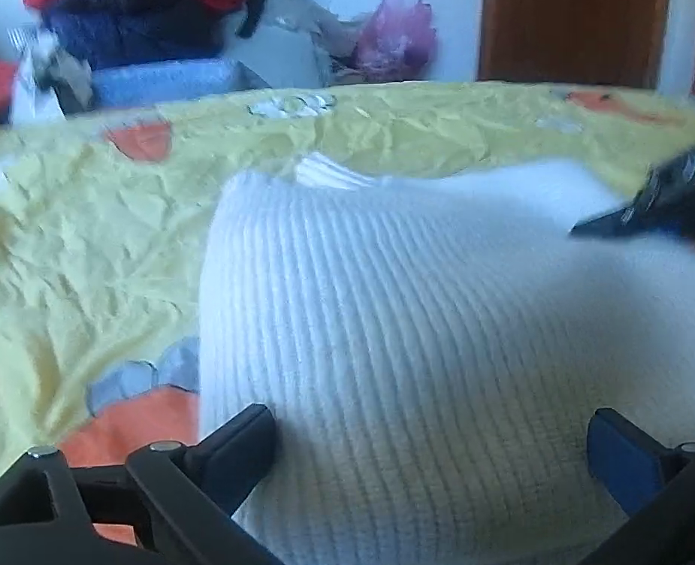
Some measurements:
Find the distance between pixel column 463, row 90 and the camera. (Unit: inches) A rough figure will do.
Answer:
about 26 inches
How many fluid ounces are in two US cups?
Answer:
Two US cups contain 16 US fluid ounces.
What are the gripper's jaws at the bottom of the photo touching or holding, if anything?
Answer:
The jaws appear to be touching a white ribbed knit fabric item.
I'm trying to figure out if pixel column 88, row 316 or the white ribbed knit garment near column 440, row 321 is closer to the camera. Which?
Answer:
the white ribbed knit garment near column 440, row 321
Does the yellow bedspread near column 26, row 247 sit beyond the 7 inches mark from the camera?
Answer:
yes
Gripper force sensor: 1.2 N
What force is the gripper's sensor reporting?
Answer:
1.2 N
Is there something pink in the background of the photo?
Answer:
Yes, there is a pink, bag-like item in the background.
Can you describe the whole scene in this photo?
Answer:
A white ribbed knit item lies on a yellow patterned cloth, with dark gripper jaws at the lower edges and another dark object reaching in from the right. In the background there are piled-up items, including something pink, and a brown door-like panel.
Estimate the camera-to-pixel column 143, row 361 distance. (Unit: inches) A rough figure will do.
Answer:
about 10 inches
